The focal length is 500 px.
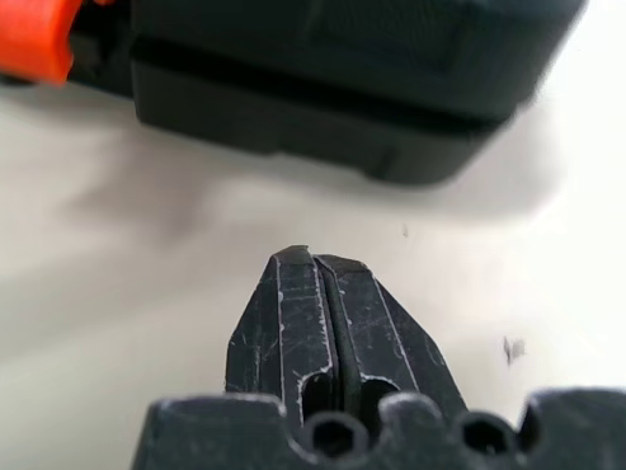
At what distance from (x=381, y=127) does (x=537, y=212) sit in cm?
7.2

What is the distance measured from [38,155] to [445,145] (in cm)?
10.7

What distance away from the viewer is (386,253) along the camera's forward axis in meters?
0.140

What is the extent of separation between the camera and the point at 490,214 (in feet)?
0.529

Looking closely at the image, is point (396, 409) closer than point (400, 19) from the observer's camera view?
Yes

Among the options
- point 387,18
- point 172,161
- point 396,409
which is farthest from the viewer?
point 172,161

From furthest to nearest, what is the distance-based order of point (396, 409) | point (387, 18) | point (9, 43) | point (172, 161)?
point (172, 161), point (387, 18), point (9, 43), point (396, 409)

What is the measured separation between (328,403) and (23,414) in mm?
71

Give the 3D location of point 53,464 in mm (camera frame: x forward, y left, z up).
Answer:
(94, 51, -46)

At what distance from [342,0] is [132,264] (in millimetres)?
76

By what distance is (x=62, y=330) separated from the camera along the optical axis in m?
0.108

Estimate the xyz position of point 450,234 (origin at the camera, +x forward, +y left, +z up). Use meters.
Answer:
(0.152, -0.041, 0.000)

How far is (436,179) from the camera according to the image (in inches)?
5.89

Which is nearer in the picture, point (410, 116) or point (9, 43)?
point (9, 43)

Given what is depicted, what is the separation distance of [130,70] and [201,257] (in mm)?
51

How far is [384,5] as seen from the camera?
10.5 cm

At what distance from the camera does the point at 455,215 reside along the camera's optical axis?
0.156m

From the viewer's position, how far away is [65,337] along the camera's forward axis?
107mm

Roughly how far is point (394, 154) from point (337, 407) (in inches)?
3.35

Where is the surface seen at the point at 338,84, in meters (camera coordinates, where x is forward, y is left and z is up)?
(0.119, -0.006, 0.035)

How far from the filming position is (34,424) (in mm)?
96

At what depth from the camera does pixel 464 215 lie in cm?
15.8

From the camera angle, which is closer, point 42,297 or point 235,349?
point 235,349
